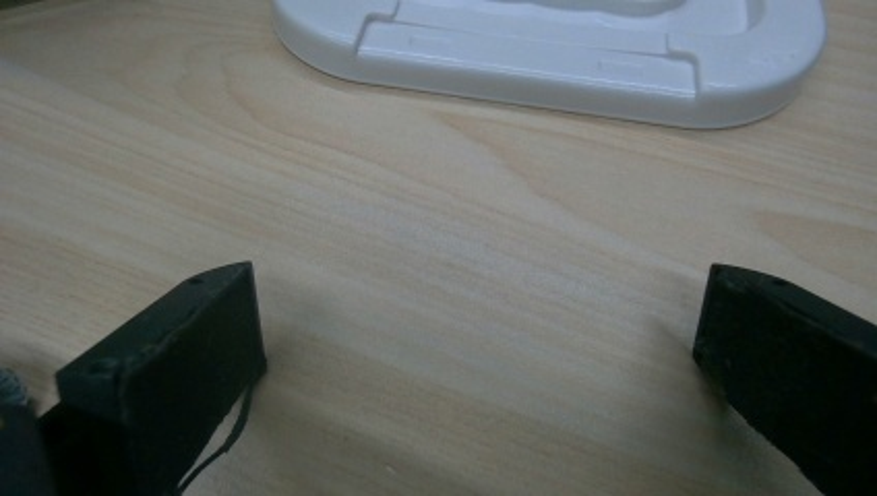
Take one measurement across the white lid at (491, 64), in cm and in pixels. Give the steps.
Real size ≈ 14.2 cm
Edges: (307, 64), (813, 64)
Size in the image = 813 - 307 = 506 px
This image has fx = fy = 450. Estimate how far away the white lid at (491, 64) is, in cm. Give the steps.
Distance = focal length · real size / size in the image = 450 · 14.2 / 506 = 12.6 cm
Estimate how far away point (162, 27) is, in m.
0.15
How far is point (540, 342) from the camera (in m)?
0.10
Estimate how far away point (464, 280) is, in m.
0.10
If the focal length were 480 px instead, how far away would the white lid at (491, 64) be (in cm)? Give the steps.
Distance = focal length · real size / size in the image = 480 · 14.2 / 506 = 13.5 cm
